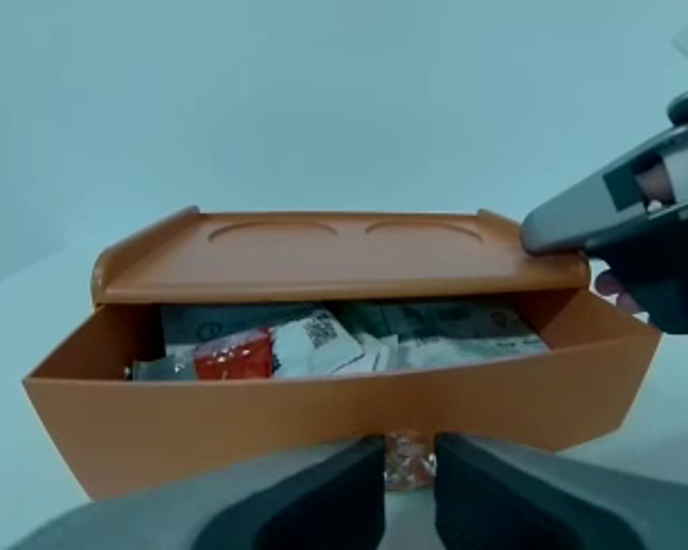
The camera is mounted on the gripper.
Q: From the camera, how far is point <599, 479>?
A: 54 mm from the camera.
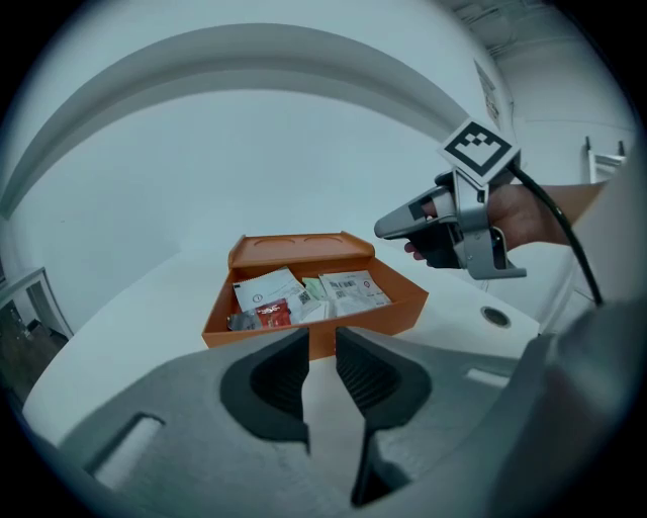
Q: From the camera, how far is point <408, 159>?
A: 542 mm from the camera.
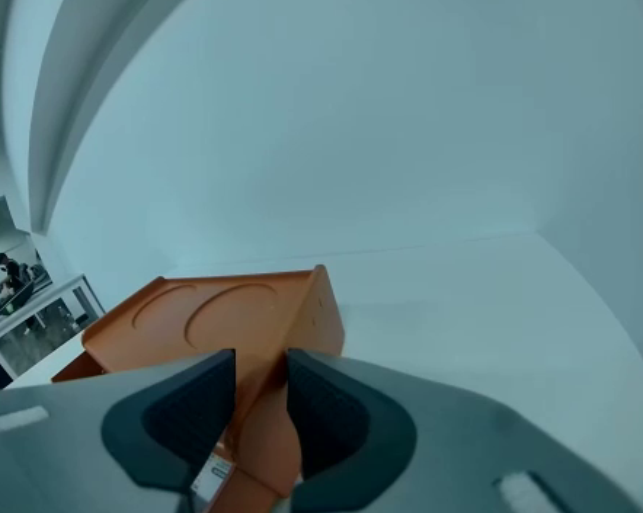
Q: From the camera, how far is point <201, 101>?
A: 297 mm from the camera.
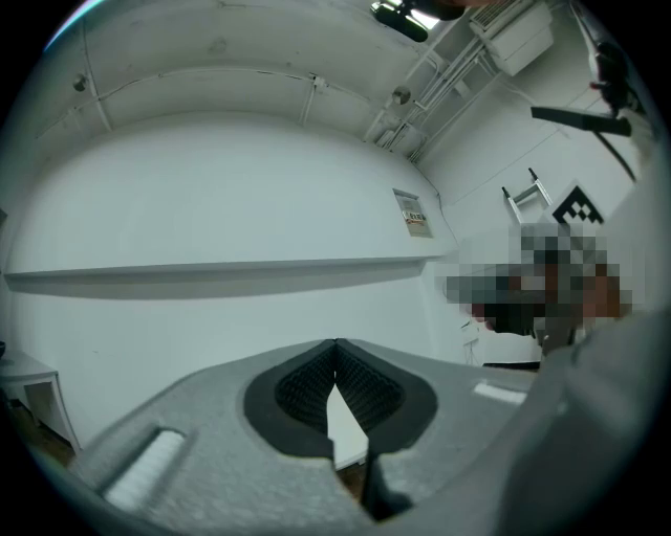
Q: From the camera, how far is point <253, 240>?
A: 747 mm from the camera.
